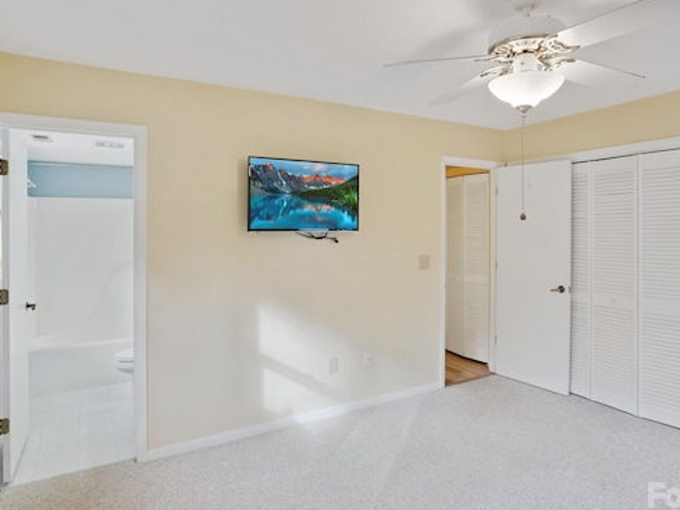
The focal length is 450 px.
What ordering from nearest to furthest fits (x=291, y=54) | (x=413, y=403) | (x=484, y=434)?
1. (x=291, y=54)
2. (x=484, y=434)
3. (x=413, y=403)

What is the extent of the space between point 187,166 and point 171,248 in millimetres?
525

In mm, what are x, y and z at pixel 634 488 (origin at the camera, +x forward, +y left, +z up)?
(2388, -1591, -1261)

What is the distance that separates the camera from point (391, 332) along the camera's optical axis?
3751mm

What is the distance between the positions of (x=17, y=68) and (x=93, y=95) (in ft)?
1.19

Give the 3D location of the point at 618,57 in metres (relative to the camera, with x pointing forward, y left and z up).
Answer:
(2.53, -1.55, 1.10)

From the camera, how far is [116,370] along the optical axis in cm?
429

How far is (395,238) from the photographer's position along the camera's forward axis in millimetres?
3741

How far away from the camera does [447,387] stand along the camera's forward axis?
4.03 m

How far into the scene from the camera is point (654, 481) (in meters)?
2.46

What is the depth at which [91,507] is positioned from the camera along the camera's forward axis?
2.29 metres

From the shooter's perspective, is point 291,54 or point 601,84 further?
point 291,54

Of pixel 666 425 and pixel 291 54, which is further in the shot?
pixel 666 425

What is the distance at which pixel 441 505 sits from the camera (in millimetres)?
2262

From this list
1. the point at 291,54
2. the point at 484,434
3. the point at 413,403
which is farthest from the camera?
the point at 413,403

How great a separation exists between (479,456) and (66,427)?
291 cm

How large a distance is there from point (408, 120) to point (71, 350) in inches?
142

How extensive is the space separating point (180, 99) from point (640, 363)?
3.74m

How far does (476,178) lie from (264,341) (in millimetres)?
2780

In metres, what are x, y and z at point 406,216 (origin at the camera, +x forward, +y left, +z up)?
(3.79, -0.56, 0.32)

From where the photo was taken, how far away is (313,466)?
2682 millimetres

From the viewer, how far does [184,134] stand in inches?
113

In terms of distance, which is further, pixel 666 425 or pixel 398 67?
pixel 666 425
